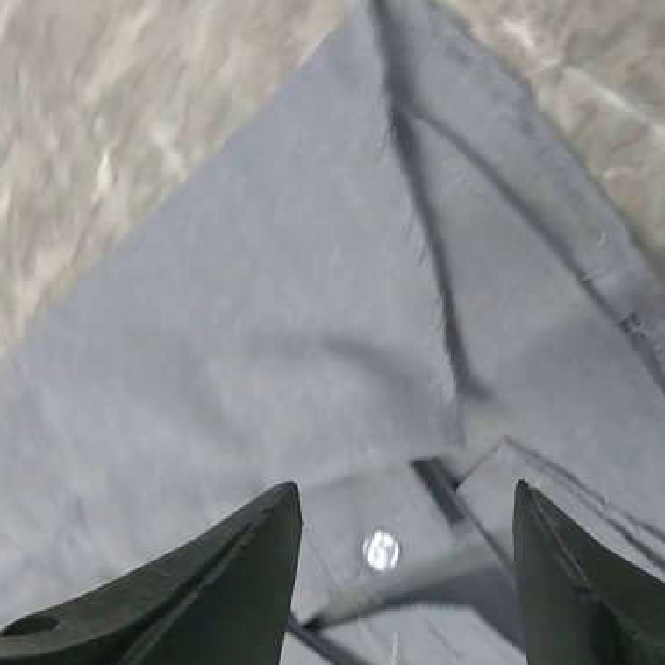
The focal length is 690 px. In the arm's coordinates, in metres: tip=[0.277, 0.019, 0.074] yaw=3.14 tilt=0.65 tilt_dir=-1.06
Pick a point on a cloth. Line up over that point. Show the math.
Cloth: pixel (392, 307)
Where the gripper would land: (490, 412)
Error right in the picture ≈ -0.031 m
Error up in the picture ≈ 0.030 m
Picture right, in the arm's axes = (cos(yaw), sin(yaw)) = (cos(3.14), sin(3.14)) = (-1.000, 0.002)
Picture up, in the arm's axes = (-sin(yaw), cos(yaw)) = (-0.002, -1.000)
Move = error right · picture right + error up · picture up = -0.031 · (-1.000, 0.002) + 0.030 · (-0.002, -1.000) = (0.031, -0.030) m
New position = tip + move = (0.277, 0.019) + (0.031, -0.030) = (0.308, -0.011) m
Length of the move = √(0.031² + (-0.030)²) = 0.043 m
Lined up already (within 0.02 m)? 0.043 ≥ 0.02, so no
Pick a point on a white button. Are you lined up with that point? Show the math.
White button: pixel (381, 544)
Where the gripper would land: (490, 412)
Error right in the picture ≈ -0.033 m
Error up in the picture ≈ -0.047 m
Picture right, in the arm's axes = (cos(yaw), sin(yaw)) = (cos(3.14), sin(3.14)) = (-1.000, 0.002)
Picture up, in the arm's axes = (-sin(yaw), cos(yaw)) = (-0.002, -1.000)
Move = error right · picture right + error up · picture up = -0.033 · (-1.000, 0.002) + (-0.047) · (-0.002, -1.000) = (0.033, 0.047) m
New position = tip + move = (0.277, 0.019) + (0.033, 0.047) = (0.310, 0.066) m
Length of the move = √(0.033² + 0.047²) = 0.057 m
Lined up (within 0.02 m)? 0.057 ≥ 0.02, so no
